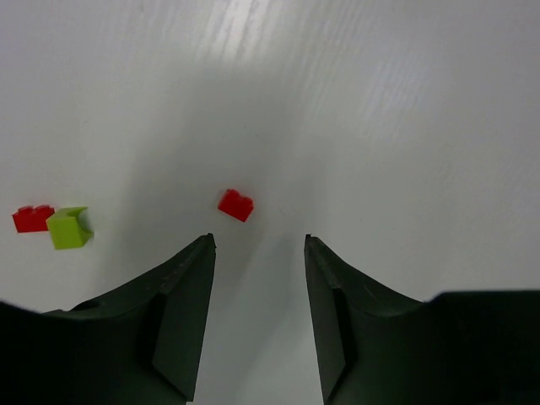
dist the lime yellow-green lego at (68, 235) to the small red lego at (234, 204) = 8.1 cm
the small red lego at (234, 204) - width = 1.7 cm
